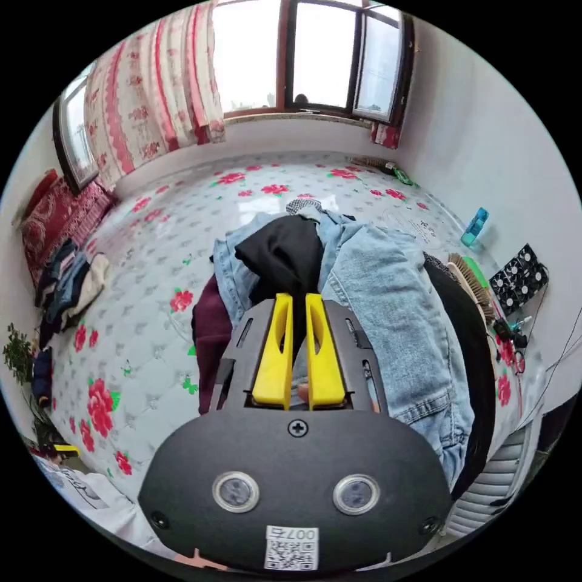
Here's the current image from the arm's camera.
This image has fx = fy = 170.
Does the camera see point 250,370 at a greater distance than point 203,292? Return a boolean.
False
Please report the distance between the lens and point 175,179. No need to be exact.
1.01 m
Find how much deeper point 362,171 is than point 233,310 in this image. No need to be exact.
0.61 m
need distance point 181,259 to point 175,179
No need to be exact.
1.09 m
distance from camera to point 160,356? No need to be exact.
0.37 m
Camera-to-point 181,259 range? No need to be exact.
0.55 m
